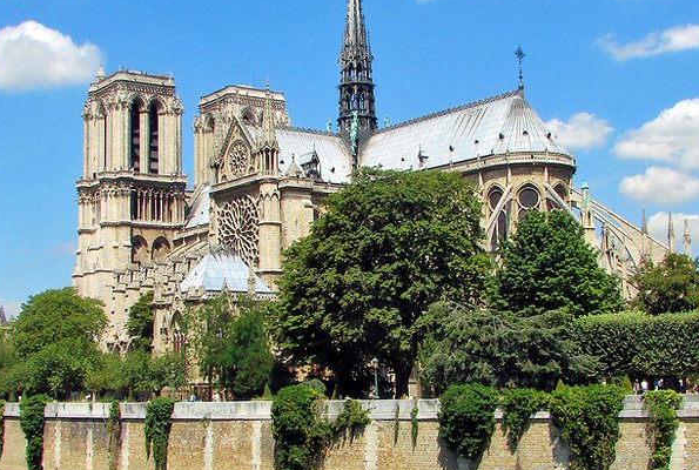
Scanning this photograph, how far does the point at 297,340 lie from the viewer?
2033 inches

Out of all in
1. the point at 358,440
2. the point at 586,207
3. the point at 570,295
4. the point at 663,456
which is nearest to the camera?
the point at 663,456

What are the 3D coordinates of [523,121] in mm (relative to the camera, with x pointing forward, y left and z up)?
(75414, -10632, 6931)

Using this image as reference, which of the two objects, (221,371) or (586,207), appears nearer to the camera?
(221,371)

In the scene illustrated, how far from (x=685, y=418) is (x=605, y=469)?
8.75 feet

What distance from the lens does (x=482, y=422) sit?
120 feet

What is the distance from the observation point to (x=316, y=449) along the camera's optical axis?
4109cm

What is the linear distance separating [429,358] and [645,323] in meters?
7.56

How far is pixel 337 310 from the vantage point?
164 feet

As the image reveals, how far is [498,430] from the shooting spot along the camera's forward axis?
3656cm

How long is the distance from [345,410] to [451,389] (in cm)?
461

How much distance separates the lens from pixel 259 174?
3088 inches

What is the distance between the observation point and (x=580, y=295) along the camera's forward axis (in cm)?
4971

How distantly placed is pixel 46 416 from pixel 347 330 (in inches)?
613

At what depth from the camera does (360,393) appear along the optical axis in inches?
2040

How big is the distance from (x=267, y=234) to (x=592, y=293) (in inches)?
1201

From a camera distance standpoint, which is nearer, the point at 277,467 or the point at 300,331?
the point at 277,467

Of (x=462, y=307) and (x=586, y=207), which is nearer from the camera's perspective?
(x=462, y=307)

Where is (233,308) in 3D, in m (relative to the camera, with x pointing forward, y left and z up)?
(62.00, 5.85, -3.69)

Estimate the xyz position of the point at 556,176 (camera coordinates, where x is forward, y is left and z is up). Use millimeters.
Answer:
(73406, -12318, 3464)

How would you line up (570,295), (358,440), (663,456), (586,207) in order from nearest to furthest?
1. (663,456)
2. (358,440)
3. (570,295)
4. (586,207)

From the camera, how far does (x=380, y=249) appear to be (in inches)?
1967

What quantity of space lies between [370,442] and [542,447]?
6.61 meters
